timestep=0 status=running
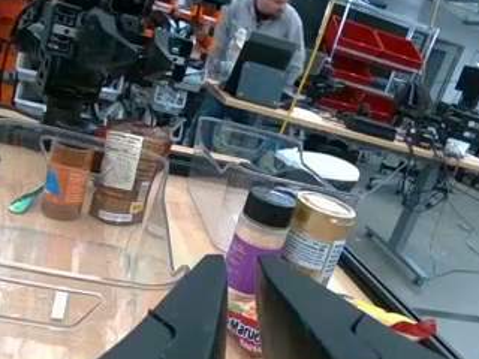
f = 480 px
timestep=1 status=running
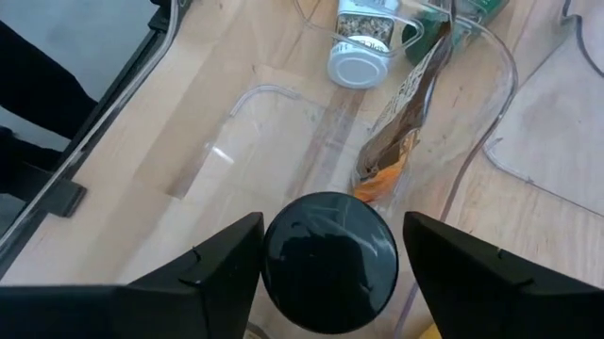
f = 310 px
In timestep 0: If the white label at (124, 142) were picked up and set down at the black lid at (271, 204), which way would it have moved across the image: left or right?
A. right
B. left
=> A
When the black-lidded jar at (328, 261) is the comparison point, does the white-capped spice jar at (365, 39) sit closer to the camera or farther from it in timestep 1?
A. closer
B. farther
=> B
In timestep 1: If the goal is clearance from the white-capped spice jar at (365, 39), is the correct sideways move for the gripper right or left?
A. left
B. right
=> A
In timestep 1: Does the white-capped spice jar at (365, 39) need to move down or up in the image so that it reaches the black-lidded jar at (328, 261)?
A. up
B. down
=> B
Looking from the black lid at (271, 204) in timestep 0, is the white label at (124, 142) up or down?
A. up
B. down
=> A
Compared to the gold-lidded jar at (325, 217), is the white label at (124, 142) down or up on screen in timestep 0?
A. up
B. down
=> A
